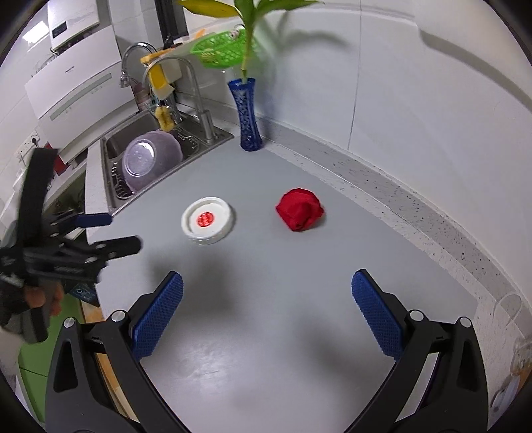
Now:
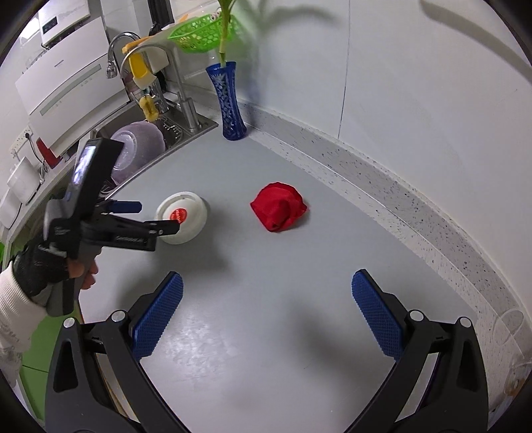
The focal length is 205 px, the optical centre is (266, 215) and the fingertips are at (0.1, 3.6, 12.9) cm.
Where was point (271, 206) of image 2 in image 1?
[295, 208]
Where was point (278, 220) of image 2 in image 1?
[301, 221]
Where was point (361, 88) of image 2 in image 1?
[369, 106]
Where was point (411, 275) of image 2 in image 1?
[415, 267]
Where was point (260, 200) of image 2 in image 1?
[284, 203]
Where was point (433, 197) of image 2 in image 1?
[432, 198]
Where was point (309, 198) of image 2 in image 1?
[324, 202]
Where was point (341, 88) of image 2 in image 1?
[351, 105]
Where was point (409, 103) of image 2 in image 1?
[410, 118]
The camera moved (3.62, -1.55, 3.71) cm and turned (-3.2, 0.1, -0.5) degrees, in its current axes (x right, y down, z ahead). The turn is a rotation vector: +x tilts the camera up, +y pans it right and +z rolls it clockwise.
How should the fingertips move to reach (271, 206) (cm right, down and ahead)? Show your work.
Match in image 1: (295, 208)
Lens distortion: small
With the camera's turn undone = (295, 208) rotated by (3.2, -0.1, 0.5) degrees = (295, 197)
Disparity in x = 295 - 271 = 24 px
Pixels from centre = 295 - 266 = 29 px
Depth = (focal length × move right - pixels from centre × move ahead) / disparity = (205 × 3.62 - 29 × 3.71) / 24 = (742.1 - 107.59) / 24 = 634.51 / 24 = 26.4 cm
Right of the camera ≈ 0.8 cm
Down from the camera ≈ -1.2 cm
Offset = (right, down, depth) - fingertips = (0.8, -1.2, 26.4) - (0.1, 3.6, 12.9) = (0.7, -4.8, 13.5) cm
Between the fingers? no
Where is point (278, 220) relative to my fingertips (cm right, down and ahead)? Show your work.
Match in image 1: (301, 221)
Lens distortion: small
With the camera's turn undone = (301, 221) rotated by (3.2, -0.1, 0.5) degrees = (301, 210)
Disparity in x = 301 - 278 = 23 px
Pixels from centre = 301 - 266 = 35 px
Depth = (focal length × move right - pixels from centre × move ahead) / disparity = (205 × 3.62 - 35 × 3.71) / 23 = (742.1 - 129.85) / 23 = 612.25 / 23 = 26.6 cm
Right of the camera = (x - centre x) × depth / focal length = (278 - 266) × 26.6 / 205 = 1.6 cm
Down from the camera = (y - centre y) × depth / focal length = (220 - 215) × 26.6 / 205 = 0.6 cm
Offset = (right, down, depth) - fingertips = (1.6, 0.6, 26.6) - (0.1, 3.6, 12.9) = (1.5, -3.0, 13.7) cm
Between the fingers? no
